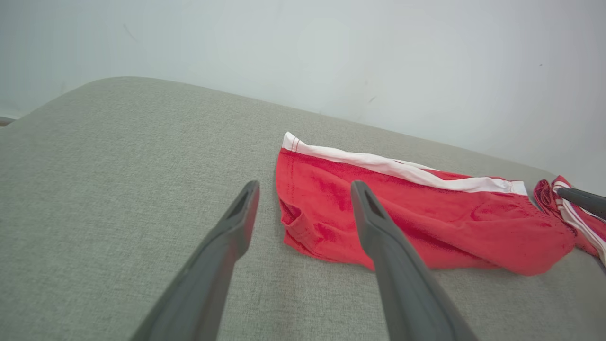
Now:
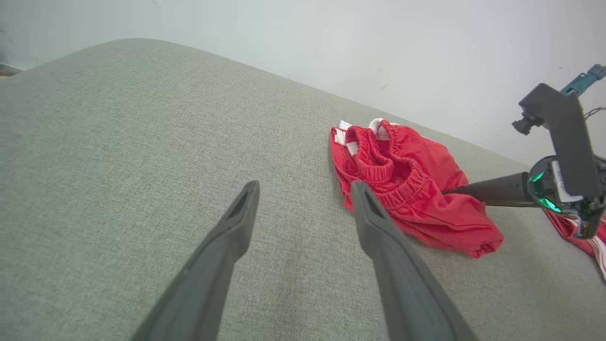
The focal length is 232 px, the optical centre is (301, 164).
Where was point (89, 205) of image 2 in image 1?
[89, 300]
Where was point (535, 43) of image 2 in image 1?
[513, 44]
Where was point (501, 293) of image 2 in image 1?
[522, 318]
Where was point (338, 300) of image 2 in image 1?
out of view
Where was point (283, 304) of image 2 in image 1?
out of view
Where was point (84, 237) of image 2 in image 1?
out of view
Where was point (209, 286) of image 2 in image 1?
on the gripper
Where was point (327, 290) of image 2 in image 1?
out of view
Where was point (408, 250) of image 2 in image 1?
on the gripper
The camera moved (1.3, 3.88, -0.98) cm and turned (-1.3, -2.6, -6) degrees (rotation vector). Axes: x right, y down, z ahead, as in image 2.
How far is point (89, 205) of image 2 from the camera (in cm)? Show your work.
Same point in image 1: (89, 300)
Lens distortion: too large to triangulate
Depth by eye ≈ 15.2 cm
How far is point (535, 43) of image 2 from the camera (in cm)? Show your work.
Same point in image 1: (513, 44)
Lens distortion: too large to triangulate
Depth by eye ≈ 49.0 cm
